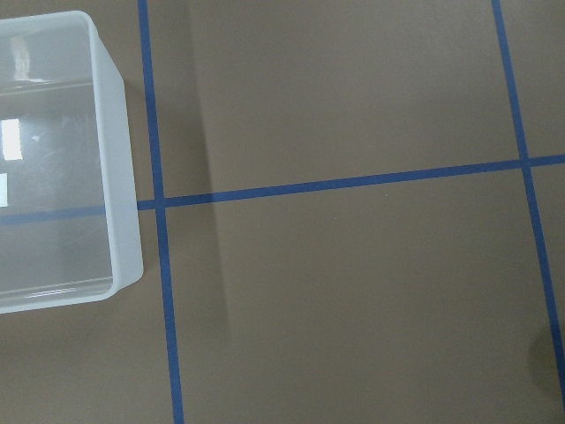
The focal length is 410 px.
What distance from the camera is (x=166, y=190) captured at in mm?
436

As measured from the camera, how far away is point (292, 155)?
17.58 inches

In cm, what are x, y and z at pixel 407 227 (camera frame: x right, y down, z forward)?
(13.4, 1.4, 44.4)

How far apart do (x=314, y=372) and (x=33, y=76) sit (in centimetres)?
43.0

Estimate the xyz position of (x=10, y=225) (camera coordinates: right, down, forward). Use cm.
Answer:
(-28.2, 1.2, 42.3)

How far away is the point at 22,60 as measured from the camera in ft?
1.322

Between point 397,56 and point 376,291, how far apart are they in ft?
0.867

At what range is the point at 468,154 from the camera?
455mm

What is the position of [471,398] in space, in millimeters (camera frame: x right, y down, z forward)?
(197, 192, 427)

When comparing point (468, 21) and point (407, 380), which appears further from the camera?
point (468, 21)

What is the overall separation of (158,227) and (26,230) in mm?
135

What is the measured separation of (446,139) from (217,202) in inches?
10.30

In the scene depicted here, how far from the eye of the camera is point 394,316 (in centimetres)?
43.3

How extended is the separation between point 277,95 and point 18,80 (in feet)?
0.911

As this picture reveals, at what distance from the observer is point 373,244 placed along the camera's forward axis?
44.0 centimetres

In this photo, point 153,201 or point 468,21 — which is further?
point 468,21

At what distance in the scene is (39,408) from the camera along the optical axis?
0.406 meters

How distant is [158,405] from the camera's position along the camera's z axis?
0.412m

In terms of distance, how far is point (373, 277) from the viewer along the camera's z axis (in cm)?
43.6

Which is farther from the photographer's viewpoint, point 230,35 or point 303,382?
point 230,35

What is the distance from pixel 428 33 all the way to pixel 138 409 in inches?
20.17
